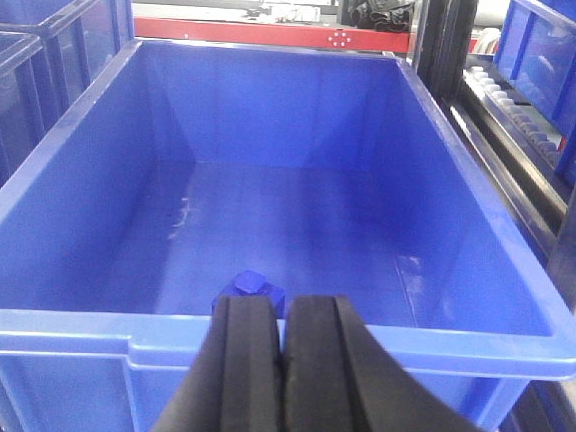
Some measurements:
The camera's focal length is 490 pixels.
Tell me the distance from the viewpoint to pixel column 277, row 308. In mm, please.
It's 437 mm away.
What's the distance between pixel column 435, row 220 and pixel column 460, row 6 (mm)?
Looks like 528 mm.
the depth at pixel column 479, row 250 (mm)?
It's 362 mm away.
Give me the range from the camera to pixel column 254, row 118. In mm, please.
Close to 662 mm.
